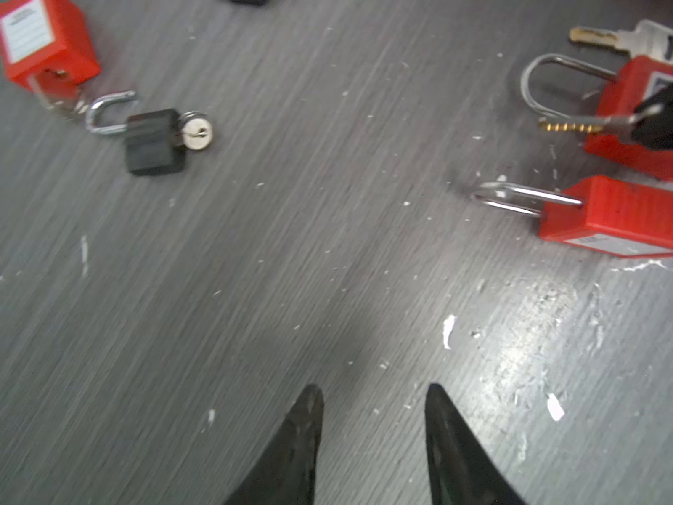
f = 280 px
How far does the arm still need to advance before the fingertips are even with the key @ (653, 41)?
1: 0.110 m 2: 0.234 m
1
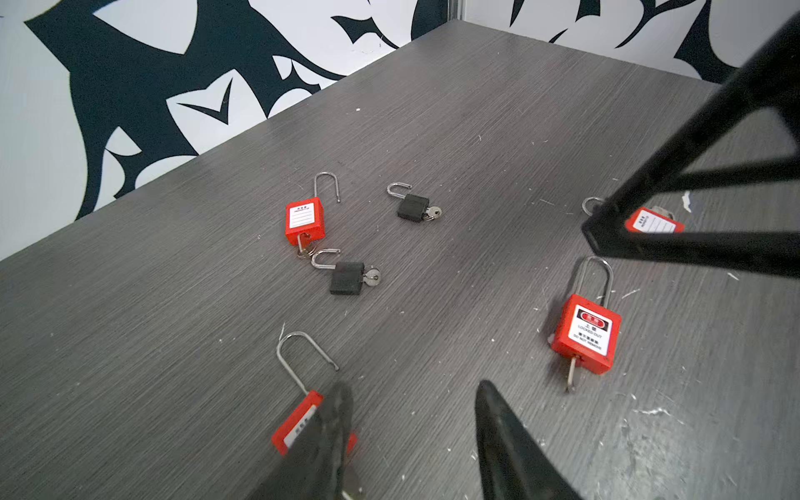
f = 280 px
How far does the arm still need to advance before the fingertips are even with the lock @ (584, 339)?
1: 0.153 m 2: 0.099 m 3: 0.041 m 4: 0.064 m
2
